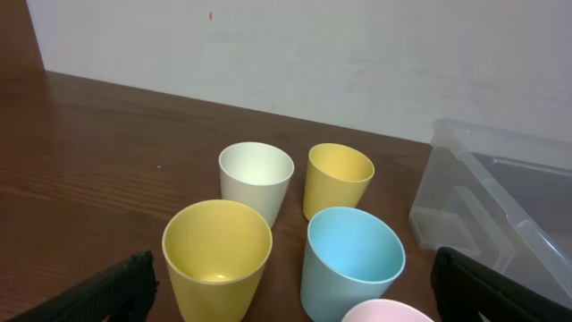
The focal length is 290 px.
Q: If y grows downward from the top of the photo, does the blue cup at (354, 255) have a bigger y than the pink cup at (388, 307)?
A: no
Q: Quick one, camera's view: which side of the pink cup at (388, 307) is closer to the gripper, right or left?
A: left
Q: To drag a selection box from the center of the yellow cup at (342, 157) to the center of the pink cup at (388, 307) in top-origin pixel coordinates, would the y displacement be negative or positive?
A: positive
